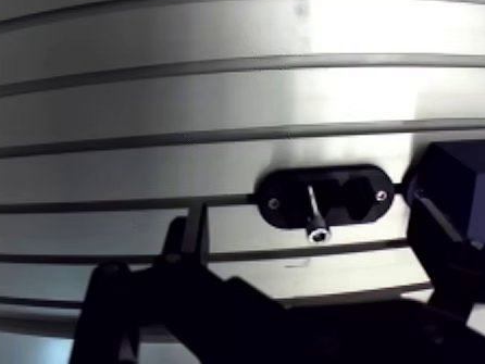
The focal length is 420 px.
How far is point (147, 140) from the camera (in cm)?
30.3
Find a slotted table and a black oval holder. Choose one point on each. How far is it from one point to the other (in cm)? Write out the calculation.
Slotted table: pixel (104, 97), depth ≈ 28.7 cm
Black oval holder: pixel (322, 199), depth ≈ 29.4 cm
Gap across the image ≈ 17.2 cm
Depth gap = 29.4 - 28.7 = 0.7 cm
Distance = √(gap across the image² + depth gap²) = √(17.2² + 0.7²) = 17.2 cm
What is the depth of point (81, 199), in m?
0.312
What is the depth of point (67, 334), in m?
0.347
